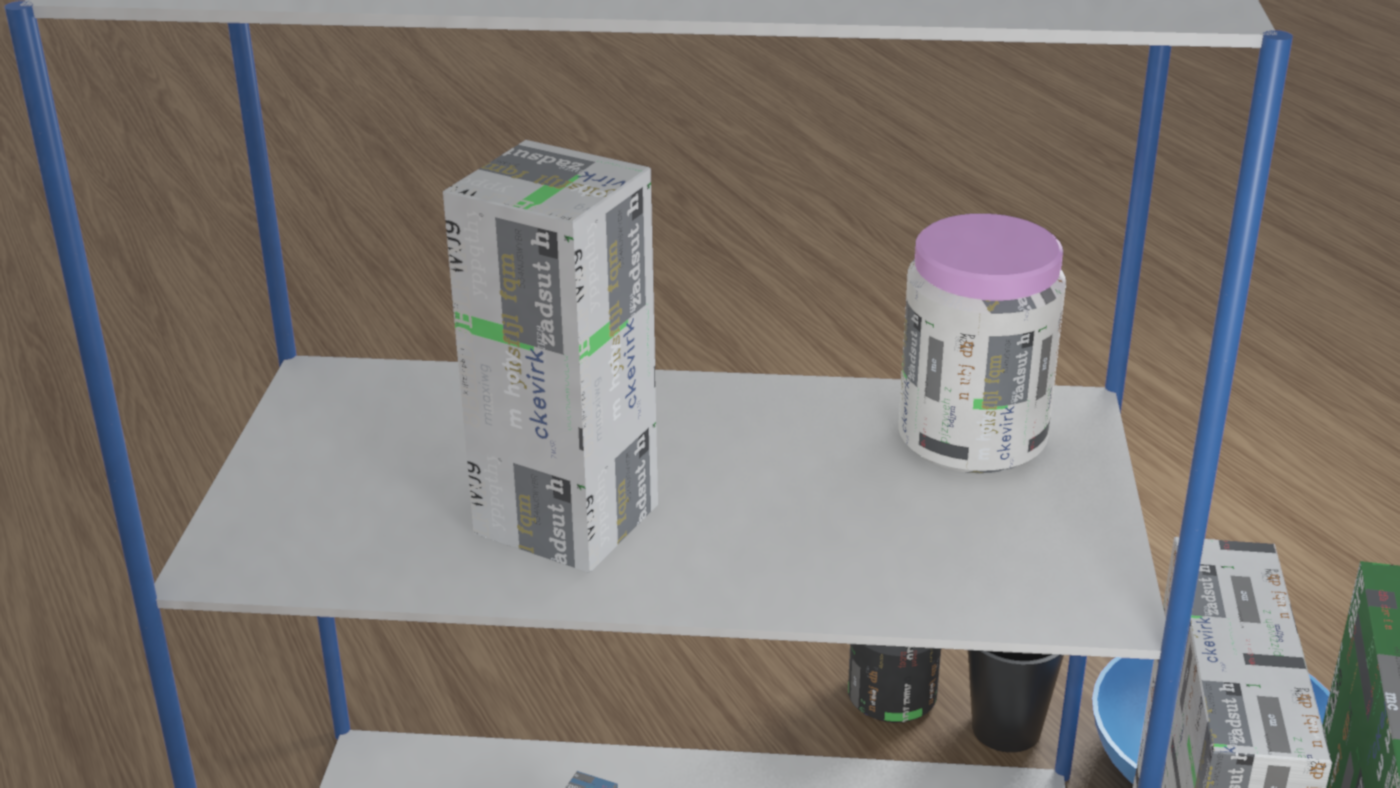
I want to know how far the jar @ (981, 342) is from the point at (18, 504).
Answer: 94 centimeters
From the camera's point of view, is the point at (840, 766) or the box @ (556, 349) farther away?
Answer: the point at (840, 766)
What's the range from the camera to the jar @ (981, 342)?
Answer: 93 centimeters
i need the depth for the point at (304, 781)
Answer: 122 centimeters
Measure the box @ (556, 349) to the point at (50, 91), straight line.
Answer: 25 centimeters
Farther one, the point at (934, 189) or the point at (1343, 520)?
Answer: the point at (934, 189)
